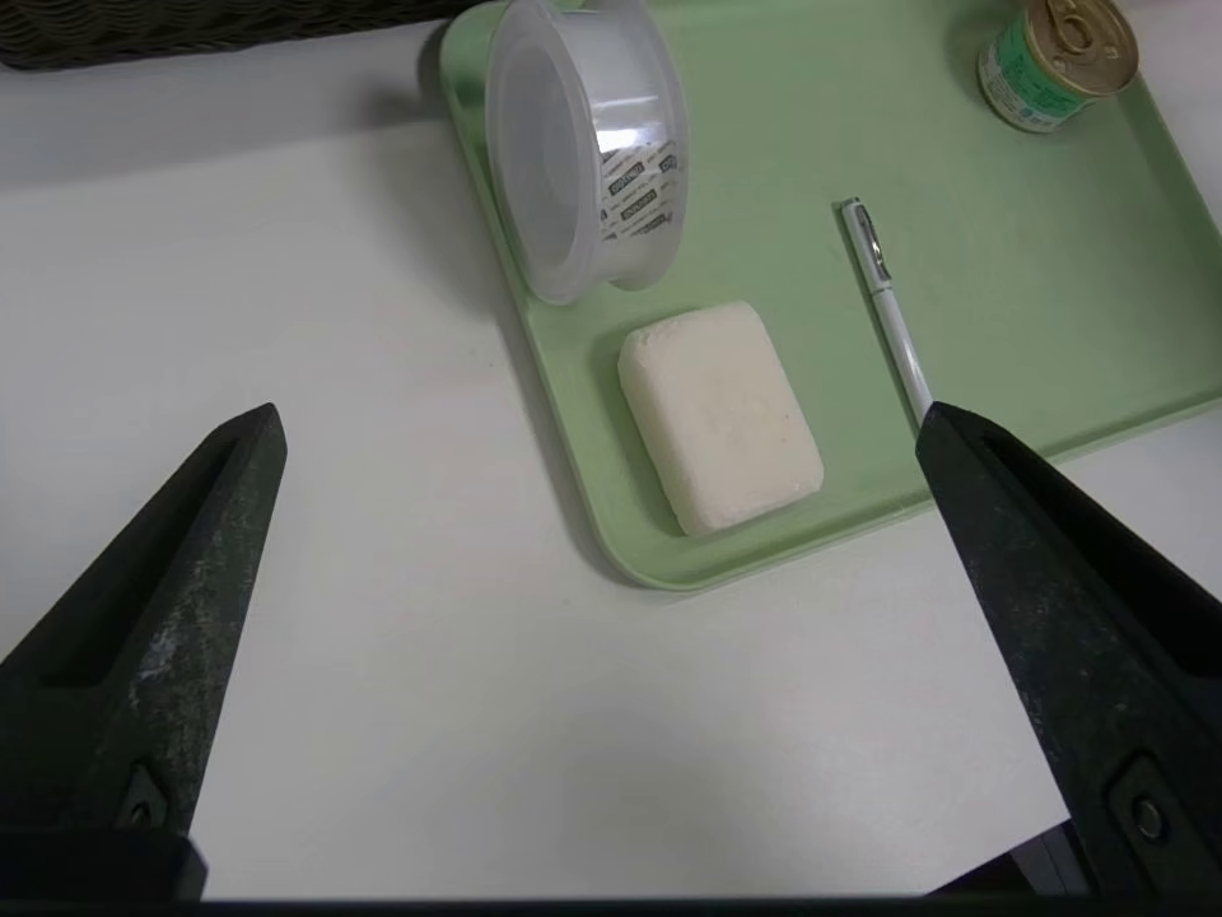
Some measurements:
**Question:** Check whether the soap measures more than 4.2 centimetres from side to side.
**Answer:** Yes

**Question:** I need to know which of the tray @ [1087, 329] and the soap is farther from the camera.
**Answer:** The tray

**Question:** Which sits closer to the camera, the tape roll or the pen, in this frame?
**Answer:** The tape roll

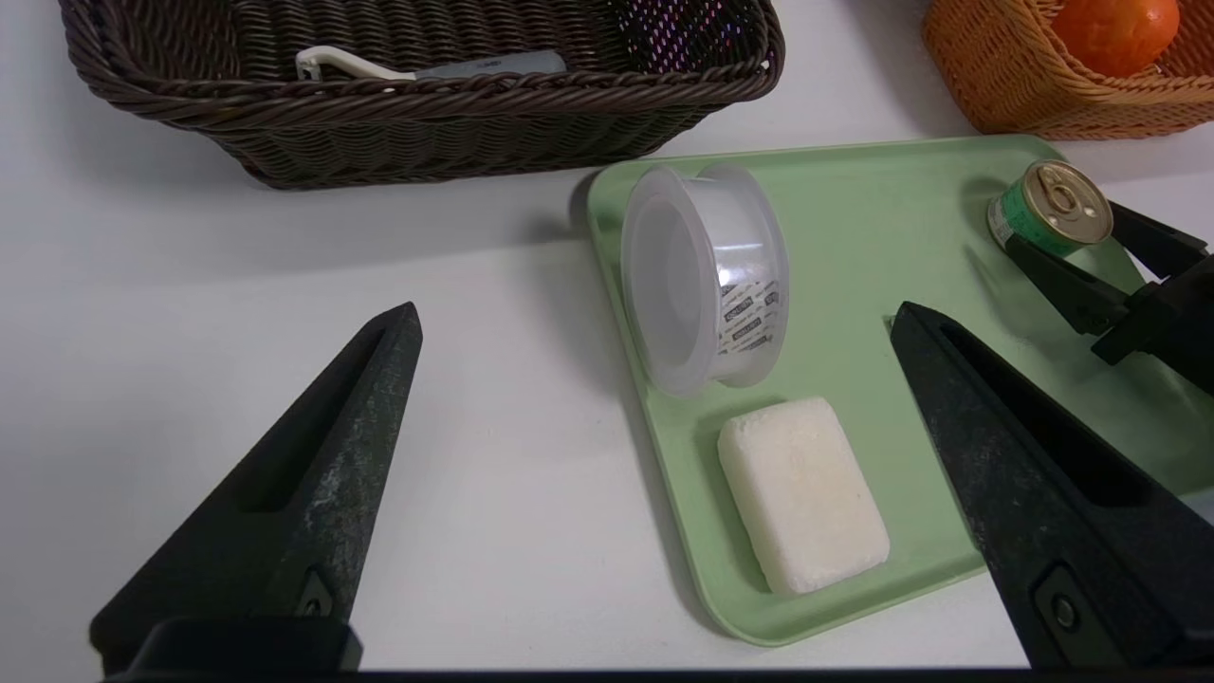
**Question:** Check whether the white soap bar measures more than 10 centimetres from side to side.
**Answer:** No

